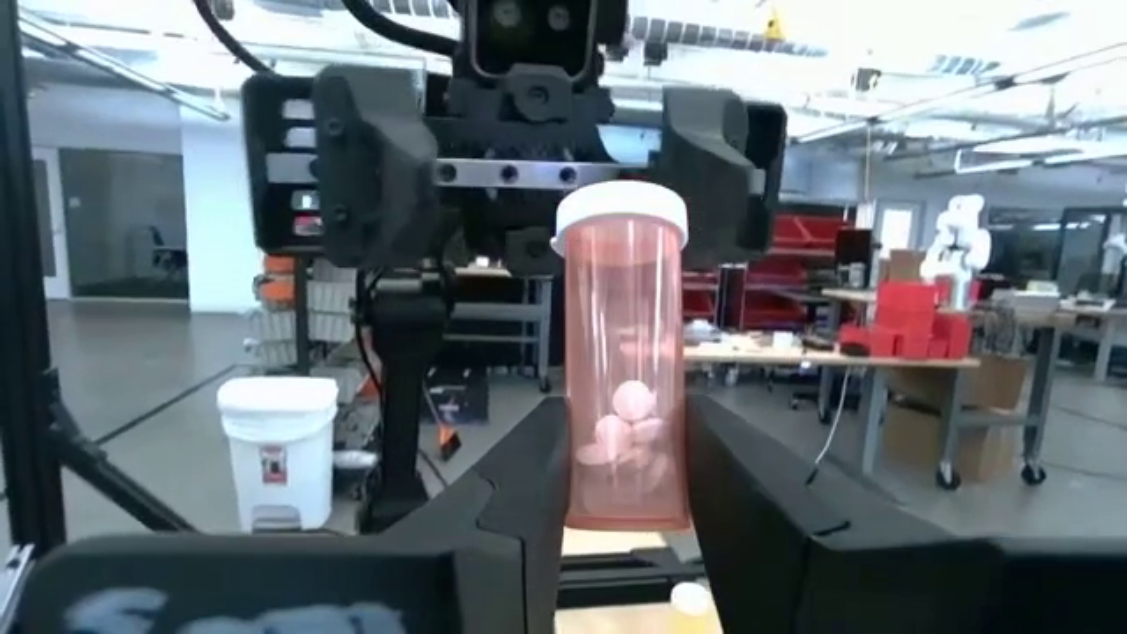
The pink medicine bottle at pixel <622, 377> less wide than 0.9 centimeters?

no

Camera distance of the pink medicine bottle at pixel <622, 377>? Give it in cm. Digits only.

10

